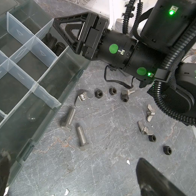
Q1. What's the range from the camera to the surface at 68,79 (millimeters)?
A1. 324

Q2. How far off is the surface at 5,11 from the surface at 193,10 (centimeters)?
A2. 35.4

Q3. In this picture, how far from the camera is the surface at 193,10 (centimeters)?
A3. 16.8

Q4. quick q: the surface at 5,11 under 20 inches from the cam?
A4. yep

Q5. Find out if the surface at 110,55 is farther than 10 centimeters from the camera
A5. yep

